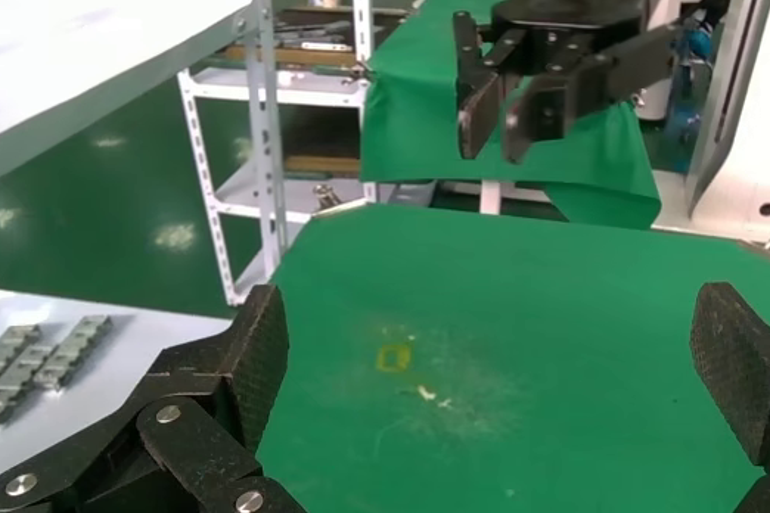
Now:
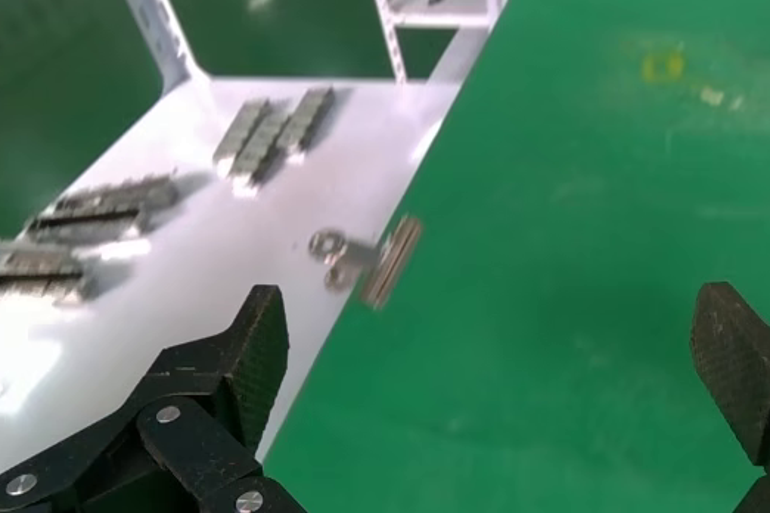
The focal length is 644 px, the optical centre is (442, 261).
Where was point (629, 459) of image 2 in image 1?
out of view
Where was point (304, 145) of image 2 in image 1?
[64, 382]
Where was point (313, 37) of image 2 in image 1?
[146, 194]
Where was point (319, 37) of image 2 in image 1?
[152, 195]
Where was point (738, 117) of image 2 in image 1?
[443, 416]
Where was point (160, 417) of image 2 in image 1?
on the gripper
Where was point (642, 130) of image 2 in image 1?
[361, 425]
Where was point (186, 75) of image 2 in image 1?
out of view
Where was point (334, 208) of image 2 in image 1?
hidden
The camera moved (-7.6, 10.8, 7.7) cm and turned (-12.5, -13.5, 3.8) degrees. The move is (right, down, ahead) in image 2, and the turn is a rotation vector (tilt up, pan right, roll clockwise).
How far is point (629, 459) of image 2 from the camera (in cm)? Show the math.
Same point in image 1: out of view, so can't triangulate
Depth by eye: about 28.4 cm
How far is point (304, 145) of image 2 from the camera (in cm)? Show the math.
Same point in image 1: (64, 382)
Lens distortion: small
Corrected for the turn = (64, 382) rotated by (12.5, 13.5, -3.8) degrees = (255, 252)
Parallax in y = 252 - 145 = 107 px
Pixels from centre = 252 - 261 = -9 px
Depth = (focal length * move down - pixels from centre * move ahead) / parallax = (644 * 10.8 - (-9) * 7.7) / 107 = (6955.2 - (-69.3)) / 107 = 7024.5 / 107 = 65.6 cm
